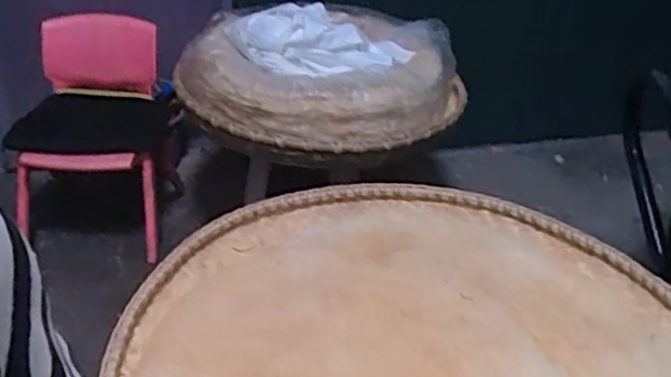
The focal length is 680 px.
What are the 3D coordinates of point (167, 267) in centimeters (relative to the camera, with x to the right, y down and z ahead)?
(-24.6, 11.6, 99.1)

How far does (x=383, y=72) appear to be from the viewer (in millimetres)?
1439

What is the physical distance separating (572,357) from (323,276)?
38.1 cm

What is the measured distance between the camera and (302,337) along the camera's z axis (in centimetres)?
93.8

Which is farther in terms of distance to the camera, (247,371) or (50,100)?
(50,100)

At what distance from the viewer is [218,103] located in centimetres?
146.3

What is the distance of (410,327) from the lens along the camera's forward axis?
37.72 inches

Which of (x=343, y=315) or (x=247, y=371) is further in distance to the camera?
(x=343, y=315)

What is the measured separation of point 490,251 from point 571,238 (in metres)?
0.13

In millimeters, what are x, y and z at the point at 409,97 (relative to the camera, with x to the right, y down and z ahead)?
(151, -186, 1380)

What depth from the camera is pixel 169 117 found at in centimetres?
207.3

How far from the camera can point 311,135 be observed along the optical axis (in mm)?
1372

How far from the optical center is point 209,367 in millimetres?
877

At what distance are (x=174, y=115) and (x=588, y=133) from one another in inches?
50.09

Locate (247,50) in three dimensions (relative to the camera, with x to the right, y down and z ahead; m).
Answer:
(-0.209, -0.329, 1.599)

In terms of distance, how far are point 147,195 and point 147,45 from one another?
0.44m

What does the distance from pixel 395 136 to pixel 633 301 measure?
54.1 centimetres

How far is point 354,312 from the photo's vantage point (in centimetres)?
98.6

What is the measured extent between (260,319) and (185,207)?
1.15m

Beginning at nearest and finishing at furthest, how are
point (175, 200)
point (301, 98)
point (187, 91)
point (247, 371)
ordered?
point (247, 371) < point (301, 98) < point (187, 91) < point (175, 200)

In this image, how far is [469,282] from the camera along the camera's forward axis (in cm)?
102.2

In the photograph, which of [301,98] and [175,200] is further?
[175,200]

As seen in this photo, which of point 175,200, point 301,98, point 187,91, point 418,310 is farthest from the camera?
point 175,200
